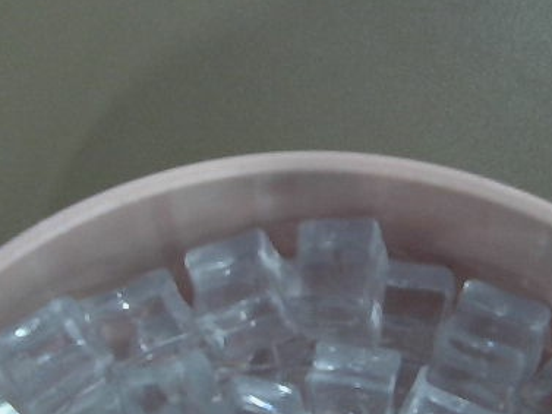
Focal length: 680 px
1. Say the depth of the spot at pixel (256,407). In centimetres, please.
Depth: 17.0 cm.
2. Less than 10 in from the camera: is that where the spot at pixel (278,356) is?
Yes
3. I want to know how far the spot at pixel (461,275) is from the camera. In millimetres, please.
Maybe 191 mm.
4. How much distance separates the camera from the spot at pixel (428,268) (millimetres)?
Its depth is about 182 mm.
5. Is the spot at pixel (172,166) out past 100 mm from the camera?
Yes
